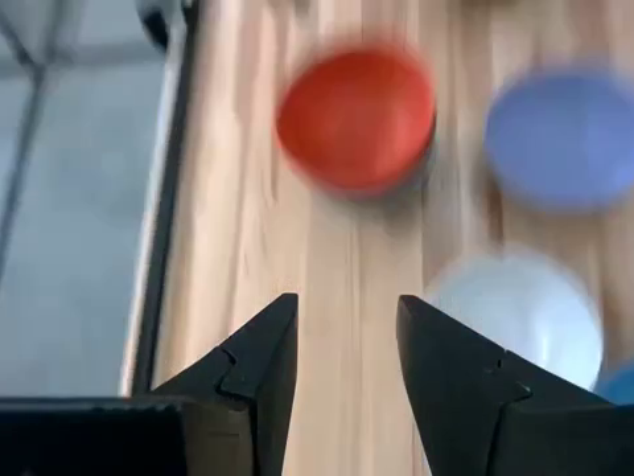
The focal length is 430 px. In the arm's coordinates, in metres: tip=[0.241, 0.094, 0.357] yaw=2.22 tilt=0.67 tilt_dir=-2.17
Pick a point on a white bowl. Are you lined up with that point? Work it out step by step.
White bowl: at (511, 292)
Going straight down, the gripper lands at: (414, 354)
Gap right in the picture ≈ 0.103 m
Gap up in the picture ≈ 0.059 m
Picture right, in the arm's axes = (cos(yaw), sin(yaw)) = (cos(2.22), sin(2.22)) = (-0.605, 0.797)
Picture up, in the arm's axes = (-sin(yaw), cos(yaw)) = (-0.797, -0.605)
Move = gap right × picture right + gap up × picture up = 0.103 × (-0.605, 0.797) + 0.059 × (-0.797, -0.605) = (-0.109, 0.046) m
Target = tip + move = (0.241, 0.094) + (-0.109, 0.046) = (0.132, 0.140) m
Length of the move = √((-0.109)² + 0.046²) = 0.118 m
Lined up (within 0.02 m)? 0.118 ≥ 0.02, so no
